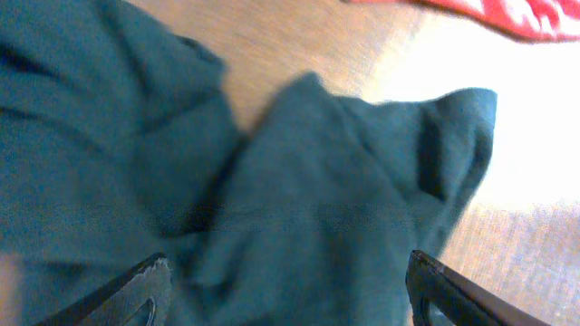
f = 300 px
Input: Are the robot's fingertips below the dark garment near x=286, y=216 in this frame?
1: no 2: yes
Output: 2
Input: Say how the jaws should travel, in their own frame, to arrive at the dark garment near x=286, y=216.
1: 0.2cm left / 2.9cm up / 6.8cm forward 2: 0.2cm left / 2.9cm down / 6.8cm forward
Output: 2
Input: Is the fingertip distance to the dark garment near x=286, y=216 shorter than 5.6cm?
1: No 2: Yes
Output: 1
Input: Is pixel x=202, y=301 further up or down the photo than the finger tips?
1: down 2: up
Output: 1
